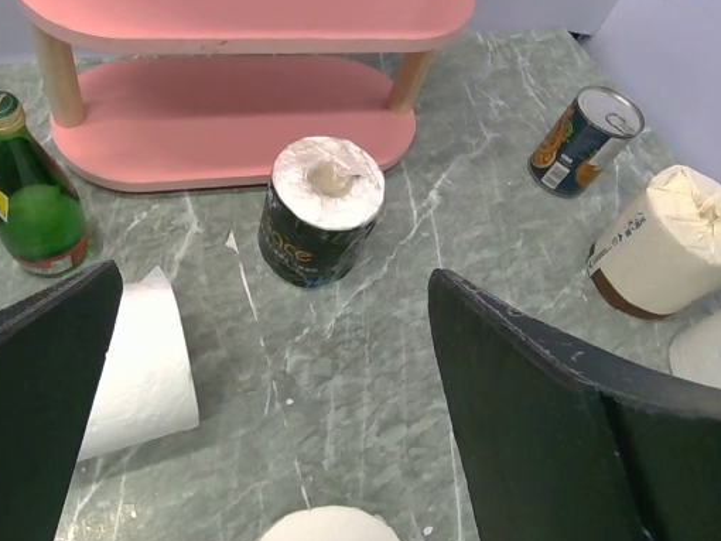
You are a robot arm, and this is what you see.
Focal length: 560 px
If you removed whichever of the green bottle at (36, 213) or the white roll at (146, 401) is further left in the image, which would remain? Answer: The white roll
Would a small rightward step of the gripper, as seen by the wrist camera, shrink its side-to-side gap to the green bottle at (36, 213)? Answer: No
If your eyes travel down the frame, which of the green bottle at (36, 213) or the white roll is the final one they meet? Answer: The white roll
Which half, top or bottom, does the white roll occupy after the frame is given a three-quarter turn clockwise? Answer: Bottom
